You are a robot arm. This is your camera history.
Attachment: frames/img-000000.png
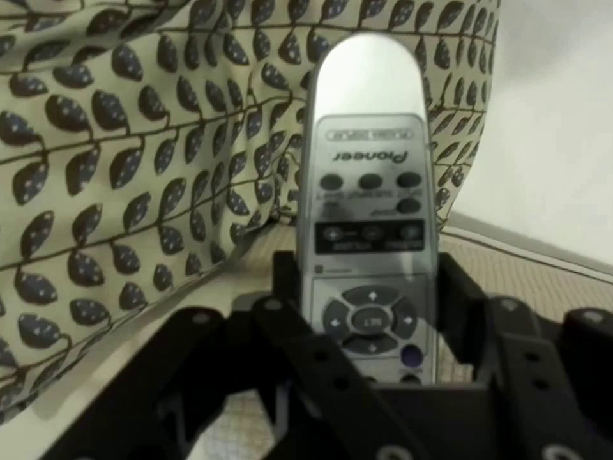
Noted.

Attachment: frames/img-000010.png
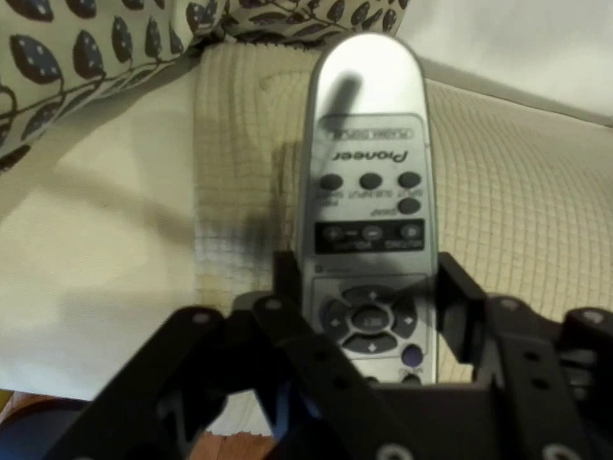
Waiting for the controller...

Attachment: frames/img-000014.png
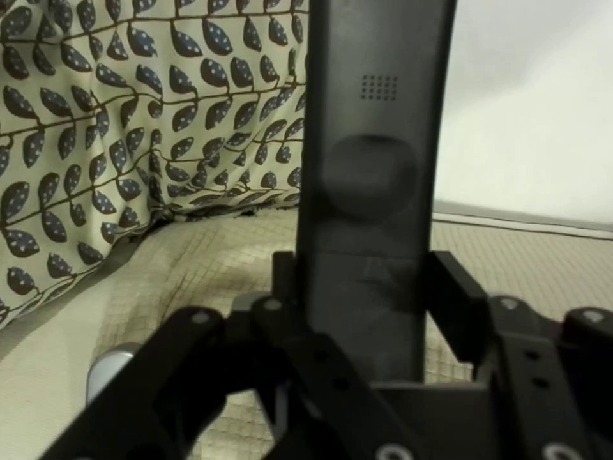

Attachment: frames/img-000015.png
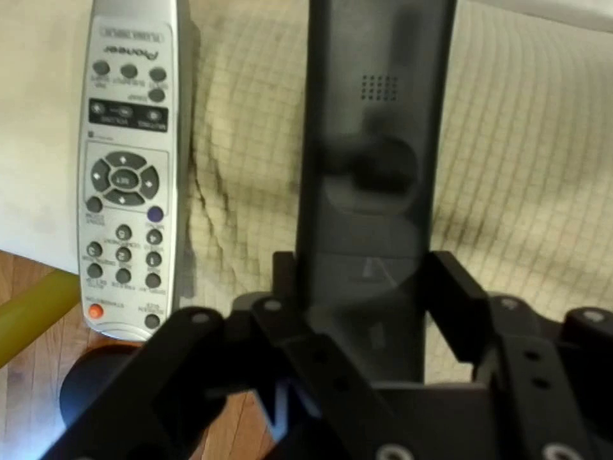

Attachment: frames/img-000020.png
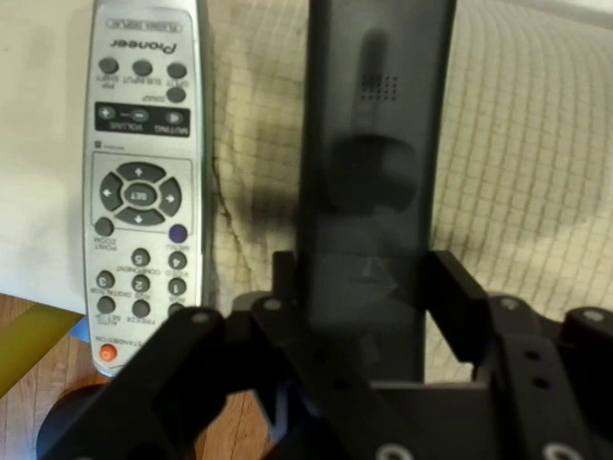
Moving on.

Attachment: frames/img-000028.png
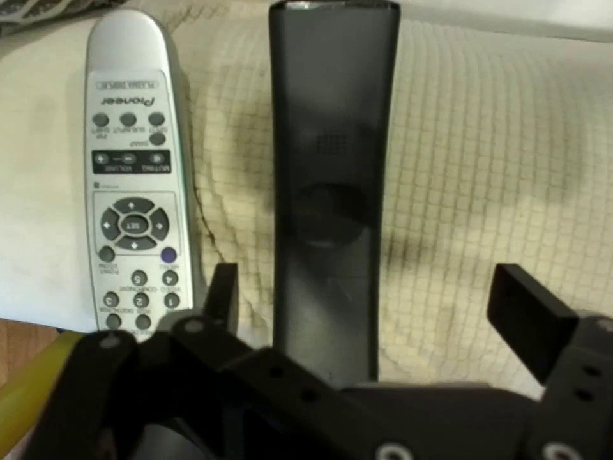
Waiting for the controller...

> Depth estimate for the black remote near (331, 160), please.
19.5 centimetres from the camera.
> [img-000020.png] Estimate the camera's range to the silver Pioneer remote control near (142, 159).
Around 17.0 centimetres.
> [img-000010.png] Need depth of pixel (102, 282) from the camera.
I'd estimate 20.4 centimetres.
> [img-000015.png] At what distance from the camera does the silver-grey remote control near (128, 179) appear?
Around 19.8 centimetres.
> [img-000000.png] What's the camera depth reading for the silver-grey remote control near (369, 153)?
Approximately 14.8 centimetres.
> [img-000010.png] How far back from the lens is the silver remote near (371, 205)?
14.9 centimetres from the camera.
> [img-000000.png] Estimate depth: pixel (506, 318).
It's 12.1 centimetres away.
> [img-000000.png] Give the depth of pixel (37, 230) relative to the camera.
19.0 centimetres from the camera.
